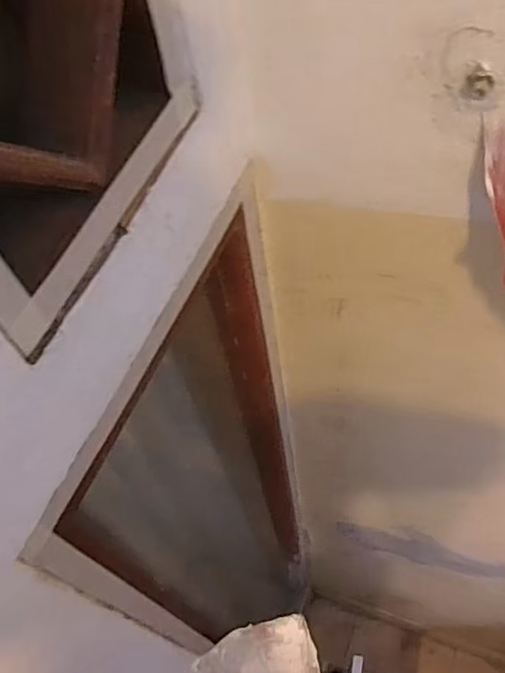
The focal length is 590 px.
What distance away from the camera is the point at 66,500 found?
1.410 ft

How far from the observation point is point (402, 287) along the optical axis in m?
0.651

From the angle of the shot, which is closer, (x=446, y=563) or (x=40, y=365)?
(x=40, y=365)

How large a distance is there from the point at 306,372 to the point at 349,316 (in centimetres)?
16.9

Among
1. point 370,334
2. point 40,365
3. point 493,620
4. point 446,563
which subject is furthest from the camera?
point 493,620

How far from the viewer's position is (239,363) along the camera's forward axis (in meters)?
0.823

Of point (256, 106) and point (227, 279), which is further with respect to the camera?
point (227, 279)

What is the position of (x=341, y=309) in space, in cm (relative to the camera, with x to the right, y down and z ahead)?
(11.1, -3.1, 73.1)

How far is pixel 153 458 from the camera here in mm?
909

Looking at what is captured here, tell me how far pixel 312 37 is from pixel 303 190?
0.143m

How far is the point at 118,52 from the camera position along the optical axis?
1.257 ft

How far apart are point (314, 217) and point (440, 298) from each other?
160 mm

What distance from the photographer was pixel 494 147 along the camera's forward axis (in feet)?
1.528

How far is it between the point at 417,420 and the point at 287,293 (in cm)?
30.7

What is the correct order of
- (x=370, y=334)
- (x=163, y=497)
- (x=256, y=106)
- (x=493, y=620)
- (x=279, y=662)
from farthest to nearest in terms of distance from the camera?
(x=493, y=620) > (x=163, y=497) > (x=370, y=334) > (x=256, y=106) > (x=279, y=662)

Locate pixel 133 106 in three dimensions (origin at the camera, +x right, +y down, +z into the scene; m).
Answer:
(-0.073, -0.143, 0.406)

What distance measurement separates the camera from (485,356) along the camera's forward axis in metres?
0.676

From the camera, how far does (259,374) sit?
33.23 inches

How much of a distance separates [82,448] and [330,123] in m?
0.339

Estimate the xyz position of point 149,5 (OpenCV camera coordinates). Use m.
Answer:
(-0.061, -0.200, 0.400)

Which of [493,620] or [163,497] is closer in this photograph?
[163,497]

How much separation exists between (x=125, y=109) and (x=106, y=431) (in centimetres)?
22.4

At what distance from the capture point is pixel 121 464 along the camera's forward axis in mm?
848
